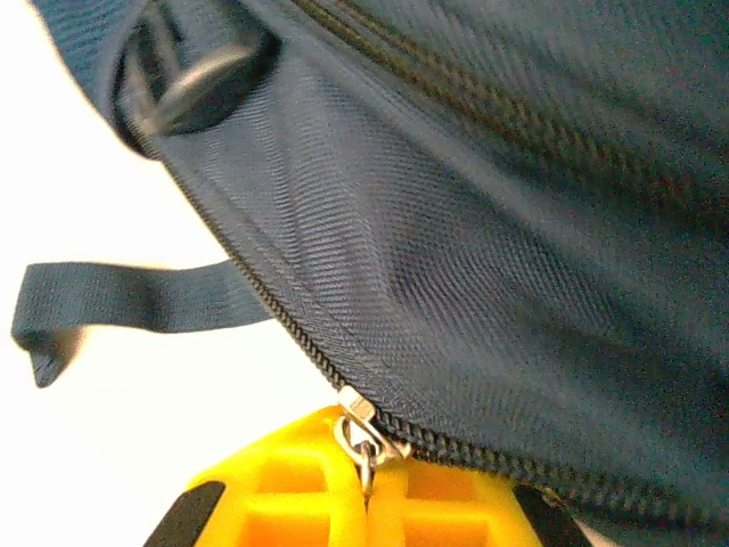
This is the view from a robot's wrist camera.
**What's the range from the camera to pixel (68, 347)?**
15.3 cm

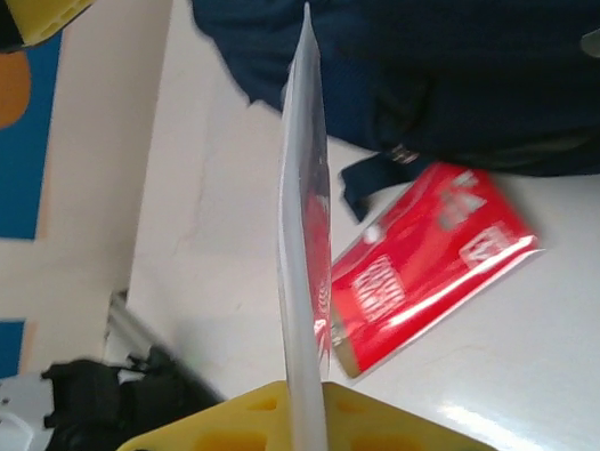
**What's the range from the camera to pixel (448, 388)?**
25.8 cm

